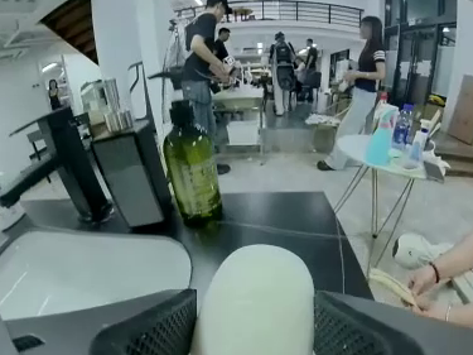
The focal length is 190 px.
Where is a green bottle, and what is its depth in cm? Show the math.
Position in the image: (189, 169)
Edge pixels: (166, 167), (213, 157)
Span in pixels = √((213 - 166)² + (167 - 157)²) = 48 px
Real span ≈ 5.7 cm
Depth = focal length · real span / span in pixels = 190 · 5.7 / 48 = 22.6 cm
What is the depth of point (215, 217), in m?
0.264
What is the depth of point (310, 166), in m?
2.122
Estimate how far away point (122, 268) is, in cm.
20.1
